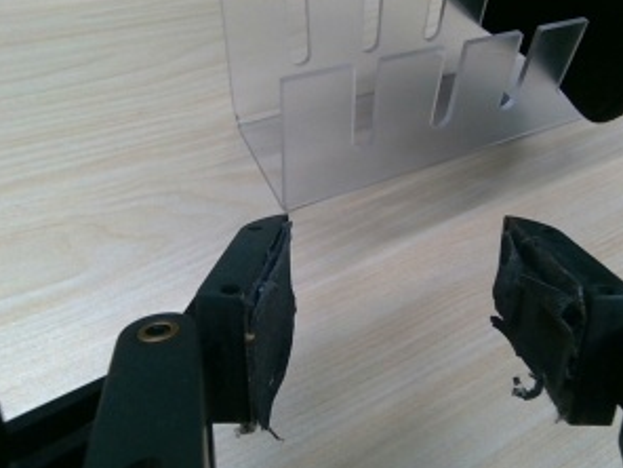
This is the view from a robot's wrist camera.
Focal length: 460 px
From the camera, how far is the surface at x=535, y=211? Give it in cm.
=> 21.6cm
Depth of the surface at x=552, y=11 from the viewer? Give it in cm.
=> 20.2cm
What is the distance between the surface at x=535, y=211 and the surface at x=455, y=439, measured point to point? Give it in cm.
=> 12.0cm
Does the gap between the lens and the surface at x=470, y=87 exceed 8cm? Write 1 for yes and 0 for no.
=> 1
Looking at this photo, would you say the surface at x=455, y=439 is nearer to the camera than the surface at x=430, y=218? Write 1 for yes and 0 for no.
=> 1
